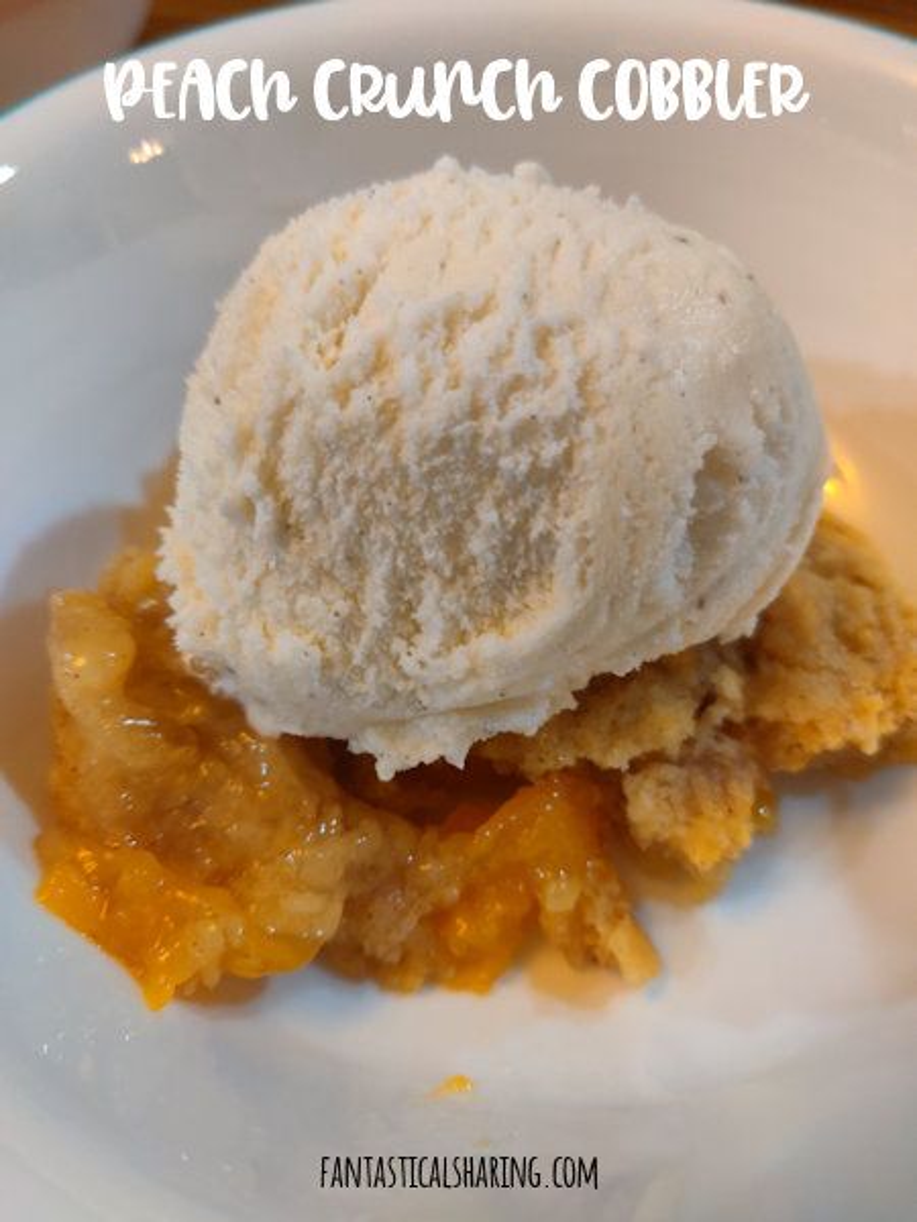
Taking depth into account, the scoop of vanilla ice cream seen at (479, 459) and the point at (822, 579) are 0.05 meters apart.
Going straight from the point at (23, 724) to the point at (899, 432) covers 0.10 meters.
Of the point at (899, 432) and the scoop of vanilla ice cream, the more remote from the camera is the point at (899, 432).
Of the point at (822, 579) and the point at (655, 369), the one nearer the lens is the point at (655, 369).
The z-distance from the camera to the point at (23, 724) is 0.19 meters.
